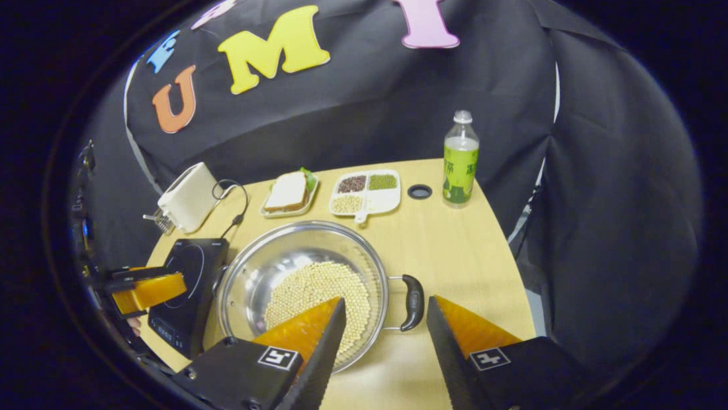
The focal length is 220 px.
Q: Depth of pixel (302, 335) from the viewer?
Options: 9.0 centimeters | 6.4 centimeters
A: 9.0 centimeters
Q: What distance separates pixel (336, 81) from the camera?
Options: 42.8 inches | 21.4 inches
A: 21.4 inches
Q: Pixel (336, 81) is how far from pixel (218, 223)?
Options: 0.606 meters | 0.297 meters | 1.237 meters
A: 0.606 meters
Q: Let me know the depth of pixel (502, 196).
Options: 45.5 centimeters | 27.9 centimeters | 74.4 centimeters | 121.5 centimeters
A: 74.4 centimeters
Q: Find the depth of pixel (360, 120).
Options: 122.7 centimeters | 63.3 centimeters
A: 63.3 centimeters
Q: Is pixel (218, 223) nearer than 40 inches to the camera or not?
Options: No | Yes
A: Yes
